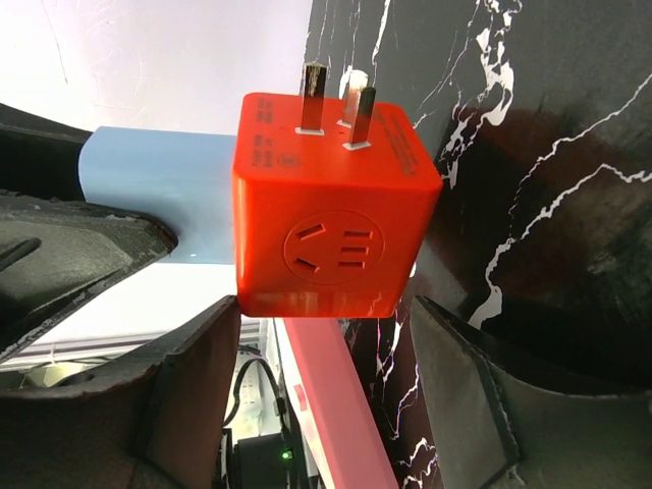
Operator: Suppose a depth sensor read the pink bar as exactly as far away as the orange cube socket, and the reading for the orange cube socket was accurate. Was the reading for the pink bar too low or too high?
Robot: Too low.
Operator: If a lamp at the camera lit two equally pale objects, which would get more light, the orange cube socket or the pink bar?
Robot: The orange cube socket.
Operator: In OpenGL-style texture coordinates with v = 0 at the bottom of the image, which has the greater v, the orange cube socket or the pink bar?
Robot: The orange cube socket.
